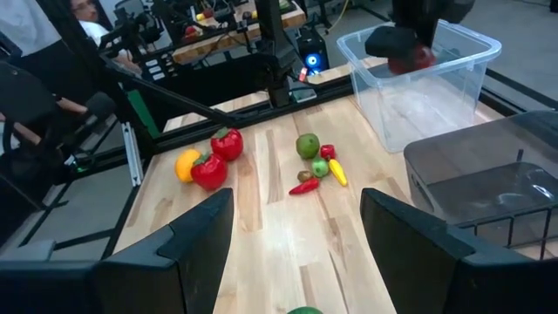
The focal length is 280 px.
### what depth is the point at [183, 188] at
(in cm) Tell me briefly.
I'd say 58.5 cm.

### how far between the point at [520, 216] and the point at [183, 188]
(in cm) Tell me briefly.
I'd say 53.0 cm.

### At what distance from the camera does the point at [538, 186] appear, in cm? Tell me briefly.
Maybe 36.8 cm.

### What distance separates the point at [507, 200] from the camera, in cm? Tell me briefly.
About 36.6 cm from the camera.

### Give the depth of the point at [110, 252] relative to the camera. (in cm) Tell me briefly.
49.6 cm or so.

### Which is nearer to the camera, would you say: the point at [520, 216] or the point at [139, 84]? Tell me briefly.
Looks like the point at [520, 216].

### Could you work out the distance between the point at [538, 186] and the point at [507, 200], in cm? Tell me briefly.
That's roughly 4.5 cm.

### Between the point at [139, 84] and the point at [228, 158], what's the distance, in cm? Tell me briefly.
It comes to 26.5 cm.

